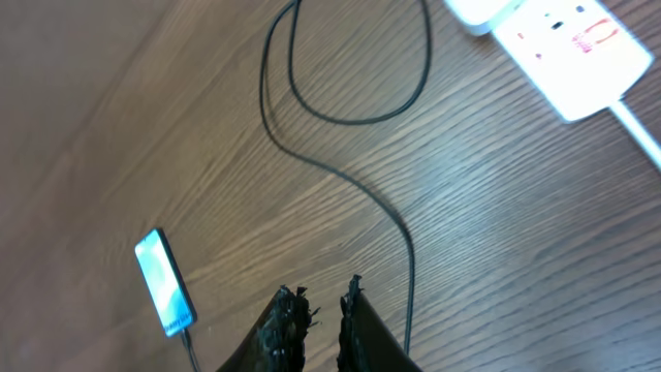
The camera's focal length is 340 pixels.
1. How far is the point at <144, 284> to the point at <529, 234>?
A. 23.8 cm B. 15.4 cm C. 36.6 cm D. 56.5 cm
D.
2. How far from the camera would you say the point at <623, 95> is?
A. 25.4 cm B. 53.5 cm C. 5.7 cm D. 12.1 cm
A.
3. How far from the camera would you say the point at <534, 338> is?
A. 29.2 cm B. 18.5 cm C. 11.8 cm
A.
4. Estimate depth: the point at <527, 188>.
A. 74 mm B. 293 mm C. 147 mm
B.
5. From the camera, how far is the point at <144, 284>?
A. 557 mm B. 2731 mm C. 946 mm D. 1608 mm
A.
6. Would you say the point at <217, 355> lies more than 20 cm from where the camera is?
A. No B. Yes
B.
